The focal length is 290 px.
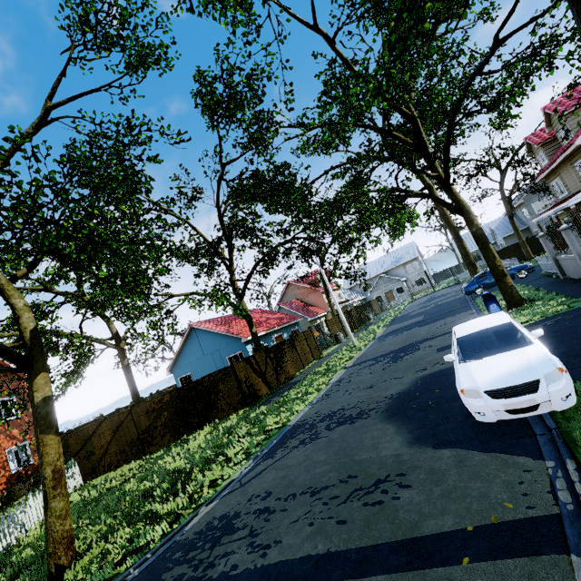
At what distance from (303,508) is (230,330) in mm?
20609

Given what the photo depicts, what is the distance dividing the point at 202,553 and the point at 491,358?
6.53 metres

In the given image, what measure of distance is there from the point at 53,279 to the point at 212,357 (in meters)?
16.6

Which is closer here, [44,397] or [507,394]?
[507,394]

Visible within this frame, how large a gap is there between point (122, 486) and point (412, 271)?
51.9 meters

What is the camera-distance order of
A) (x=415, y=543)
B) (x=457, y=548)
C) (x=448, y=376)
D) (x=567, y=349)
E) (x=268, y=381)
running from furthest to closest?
1. (x=268, y=381)
2. (x=448, y=376)
3. (x=567, y=349)
4. (x=415, y=543)
5. (x=457, y=548)

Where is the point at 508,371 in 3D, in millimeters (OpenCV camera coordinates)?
(3890, 1448, 5176)

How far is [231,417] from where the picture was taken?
46.8ft

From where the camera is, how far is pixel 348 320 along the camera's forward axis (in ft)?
108

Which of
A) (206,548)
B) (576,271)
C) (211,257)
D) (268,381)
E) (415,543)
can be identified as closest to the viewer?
(415,543)

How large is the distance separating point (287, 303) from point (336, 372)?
2294cm

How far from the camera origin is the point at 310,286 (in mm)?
40500

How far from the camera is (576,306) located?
9.62m

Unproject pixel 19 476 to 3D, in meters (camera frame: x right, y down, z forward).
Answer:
(-15.11, 10.35, 16.20)

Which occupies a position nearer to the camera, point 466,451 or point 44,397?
point 466,451

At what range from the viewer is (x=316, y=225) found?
19.3m

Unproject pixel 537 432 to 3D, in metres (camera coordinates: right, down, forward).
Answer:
(3.99, 2.29, 4.68)

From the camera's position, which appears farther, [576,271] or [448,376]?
[576,271]

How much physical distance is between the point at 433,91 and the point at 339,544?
13.3 m

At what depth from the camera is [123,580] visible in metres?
5.41

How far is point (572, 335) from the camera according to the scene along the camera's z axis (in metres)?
7.53

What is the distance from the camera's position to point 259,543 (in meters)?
4.80

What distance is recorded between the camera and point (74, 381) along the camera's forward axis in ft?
60.2
